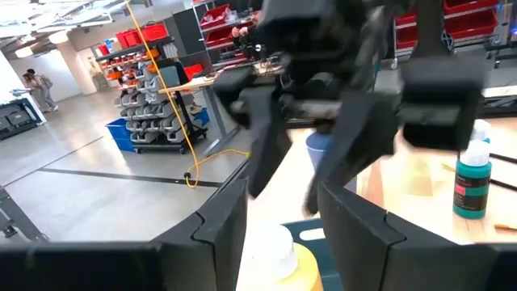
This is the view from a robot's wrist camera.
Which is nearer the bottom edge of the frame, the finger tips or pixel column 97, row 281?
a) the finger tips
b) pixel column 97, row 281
b
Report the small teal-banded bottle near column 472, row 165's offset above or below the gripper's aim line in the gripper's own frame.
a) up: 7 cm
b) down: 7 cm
b
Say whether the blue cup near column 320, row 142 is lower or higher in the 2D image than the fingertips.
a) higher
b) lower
a
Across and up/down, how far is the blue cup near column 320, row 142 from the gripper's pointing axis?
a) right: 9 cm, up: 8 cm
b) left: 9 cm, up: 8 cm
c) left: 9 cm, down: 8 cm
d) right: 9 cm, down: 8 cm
d
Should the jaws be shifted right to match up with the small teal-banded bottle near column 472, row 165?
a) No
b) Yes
b
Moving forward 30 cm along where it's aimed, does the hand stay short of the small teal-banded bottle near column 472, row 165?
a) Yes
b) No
b
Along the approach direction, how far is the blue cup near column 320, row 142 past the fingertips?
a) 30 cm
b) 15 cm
a
